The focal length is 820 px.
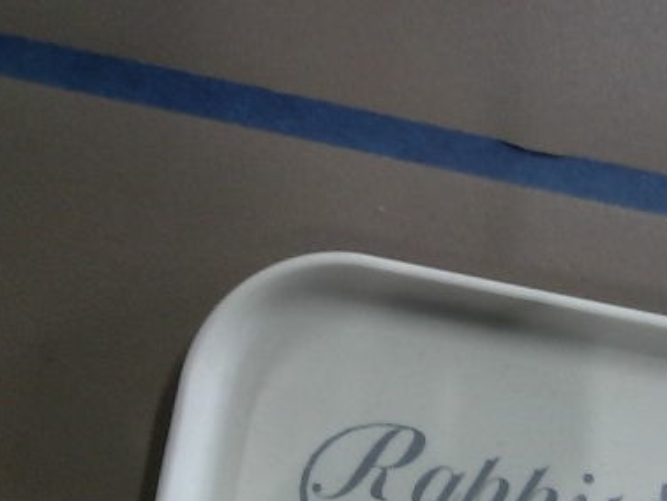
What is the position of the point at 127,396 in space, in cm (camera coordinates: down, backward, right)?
(3.4, -19.2, -4.7)

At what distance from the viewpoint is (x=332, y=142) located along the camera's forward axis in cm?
19.7

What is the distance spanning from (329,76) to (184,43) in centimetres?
3.5

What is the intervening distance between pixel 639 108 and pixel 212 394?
0.122 m

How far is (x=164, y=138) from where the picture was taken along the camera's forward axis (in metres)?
0.198

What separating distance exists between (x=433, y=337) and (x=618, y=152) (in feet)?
0.209

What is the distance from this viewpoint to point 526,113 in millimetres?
197

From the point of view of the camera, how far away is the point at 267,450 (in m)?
0.188

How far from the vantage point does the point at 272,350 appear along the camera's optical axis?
0.190 meters

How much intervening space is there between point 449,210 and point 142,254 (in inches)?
2.87

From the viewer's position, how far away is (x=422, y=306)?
0.189m

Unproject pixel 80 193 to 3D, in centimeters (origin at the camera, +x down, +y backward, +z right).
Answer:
(-1.3, -19.7, -5.9)

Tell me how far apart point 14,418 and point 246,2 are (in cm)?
11.2

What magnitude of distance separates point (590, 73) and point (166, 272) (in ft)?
0.368

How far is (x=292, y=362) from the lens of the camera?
190mm

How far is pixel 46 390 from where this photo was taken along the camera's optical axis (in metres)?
0.192

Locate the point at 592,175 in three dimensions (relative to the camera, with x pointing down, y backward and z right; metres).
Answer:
(-0.018, -0.195, 0.062)

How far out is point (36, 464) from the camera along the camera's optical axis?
19.1cm
